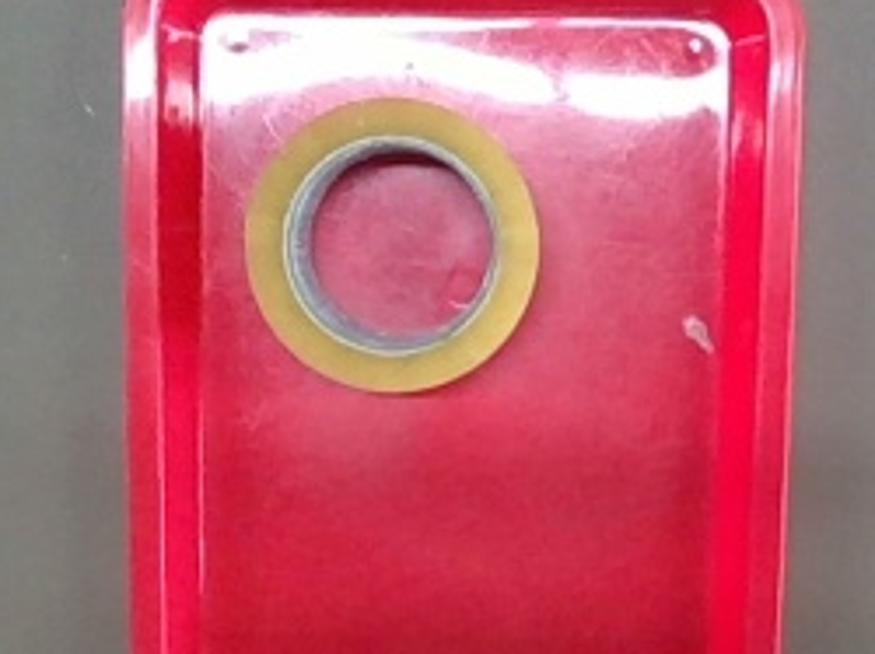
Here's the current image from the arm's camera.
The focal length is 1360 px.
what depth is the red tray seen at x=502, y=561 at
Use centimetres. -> About 58.1 centimetres.
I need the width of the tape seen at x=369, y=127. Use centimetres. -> Maybe 11.0 centimetres.
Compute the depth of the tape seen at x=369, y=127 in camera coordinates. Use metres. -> Around 0.512 metres.
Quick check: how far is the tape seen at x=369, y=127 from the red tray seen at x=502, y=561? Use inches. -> Close to 7.6 inches.
